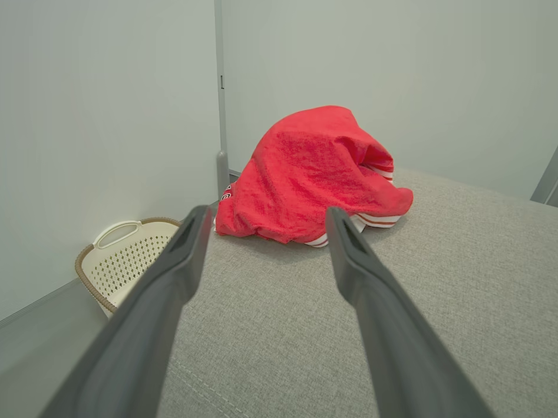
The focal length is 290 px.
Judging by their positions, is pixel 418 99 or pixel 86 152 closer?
pixel 86 152

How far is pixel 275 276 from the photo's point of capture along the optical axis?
29.1 cm

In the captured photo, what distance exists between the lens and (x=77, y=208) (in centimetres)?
56.0

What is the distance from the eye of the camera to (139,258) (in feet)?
2.335

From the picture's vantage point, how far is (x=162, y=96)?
63.9 cm

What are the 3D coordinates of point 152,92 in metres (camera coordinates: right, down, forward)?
(-0.283, -0.263, 0.615)

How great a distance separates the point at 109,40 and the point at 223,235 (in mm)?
454

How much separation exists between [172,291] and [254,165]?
28.5 cm

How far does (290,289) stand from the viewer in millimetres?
277

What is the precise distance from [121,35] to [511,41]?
2.649ft

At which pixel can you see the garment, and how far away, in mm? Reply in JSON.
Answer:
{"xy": [311, 174], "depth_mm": 314}

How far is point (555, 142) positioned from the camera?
2.148 ft

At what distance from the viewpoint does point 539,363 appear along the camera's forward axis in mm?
223

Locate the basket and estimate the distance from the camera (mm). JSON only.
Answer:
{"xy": [127, 256], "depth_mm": 689}

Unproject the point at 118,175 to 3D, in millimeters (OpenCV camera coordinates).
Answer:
(-360, -75, 615)

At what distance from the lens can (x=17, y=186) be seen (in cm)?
45.5

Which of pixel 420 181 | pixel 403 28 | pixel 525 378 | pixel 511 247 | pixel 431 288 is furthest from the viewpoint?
pixel 403 28

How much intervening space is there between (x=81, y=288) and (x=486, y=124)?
3.474 ft
